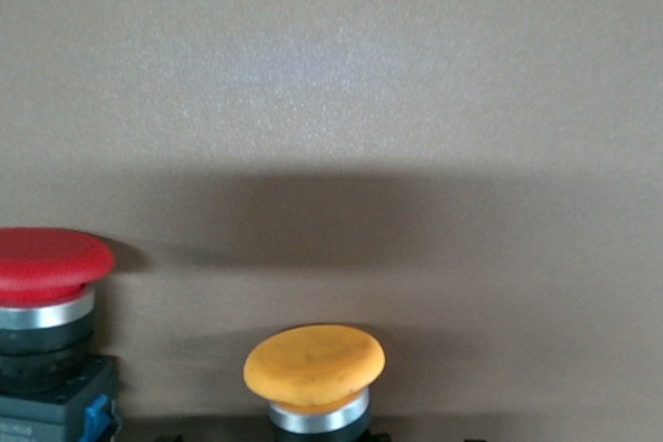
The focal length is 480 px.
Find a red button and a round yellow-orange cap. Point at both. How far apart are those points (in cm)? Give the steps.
Red button: pixel (14, 264), depth ~ 11.1 cm
Round yellow-orange cap: pixel (308, 367), depth ~ 12.5 cm
Offset in the image plane ~ 7.3 cm
Depth offset = 12.5 - 11.1 = 1.4 cm
Distance = sqrt(offset in the image plane**2 + depth offset**2) = sqrt(7.3**2 + 1.4**2) = 7.4 cm
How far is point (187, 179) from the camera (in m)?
0.136
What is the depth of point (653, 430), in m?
0.163
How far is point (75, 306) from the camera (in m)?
0.123
